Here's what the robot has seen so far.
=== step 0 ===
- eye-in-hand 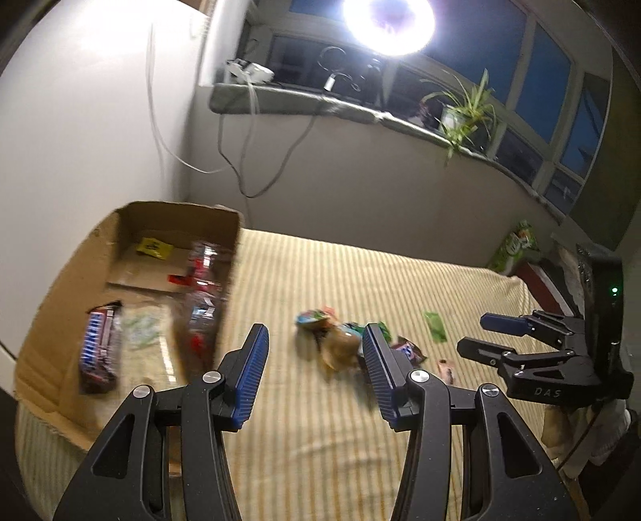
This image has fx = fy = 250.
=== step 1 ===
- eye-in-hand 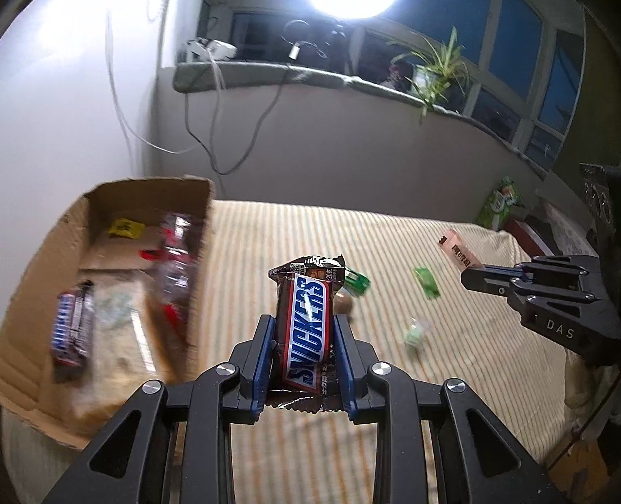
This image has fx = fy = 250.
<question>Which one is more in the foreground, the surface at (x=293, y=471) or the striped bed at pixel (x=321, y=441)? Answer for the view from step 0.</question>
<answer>The surface at (x=293, y=471)</answer>
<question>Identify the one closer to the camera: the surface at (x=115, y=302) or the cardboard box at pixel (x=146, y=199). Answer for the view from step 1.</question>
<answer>The surface at (x=115, y=302)</answer>
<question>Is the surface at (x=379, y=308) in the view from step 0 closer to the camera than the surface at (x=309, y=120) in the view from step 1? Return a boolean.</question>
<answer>True</answer>
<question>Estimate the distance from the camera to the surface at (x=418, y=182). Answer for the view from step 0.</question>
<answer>65.0 cm</answer>
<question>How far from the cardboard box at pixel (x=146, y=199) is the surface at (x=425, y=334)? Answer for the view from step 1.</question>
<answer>34.3 cm</answer>
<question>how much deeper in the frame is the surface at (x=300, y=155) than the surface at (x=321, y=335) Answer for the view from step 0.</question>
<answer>34.6 cm</answer>
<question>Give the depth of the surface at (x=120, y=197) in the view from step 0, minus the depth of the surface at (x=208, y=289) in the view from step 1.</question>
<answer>8.4 cm</answer>
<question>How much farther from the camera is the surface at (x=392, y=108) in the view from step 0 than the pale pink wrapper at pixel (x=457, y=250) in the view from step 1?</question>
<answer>92.8 cm</answer>
